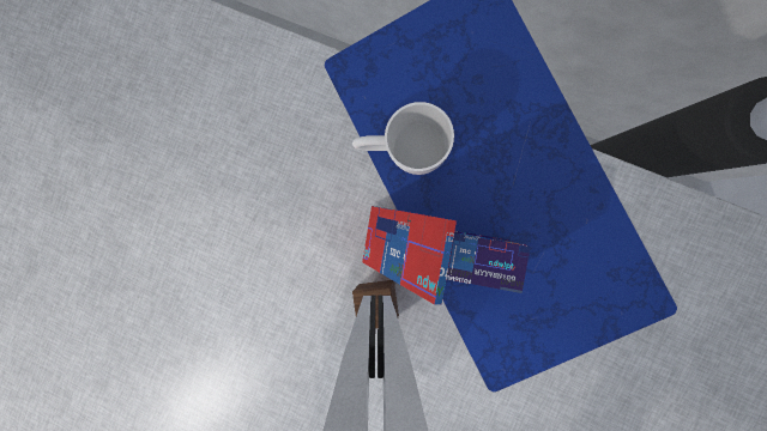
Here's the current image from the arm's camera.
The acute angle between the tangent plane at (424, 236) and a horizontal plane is 58°.
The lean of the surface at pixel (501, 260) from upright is 90°.
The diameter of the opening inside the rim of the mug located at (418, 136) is 6.6 cm.
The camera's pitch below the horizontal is 84°.
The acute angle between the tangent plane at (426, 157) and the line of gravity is 90°.
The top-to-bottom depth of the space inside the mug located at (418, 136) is 5.9 cm.
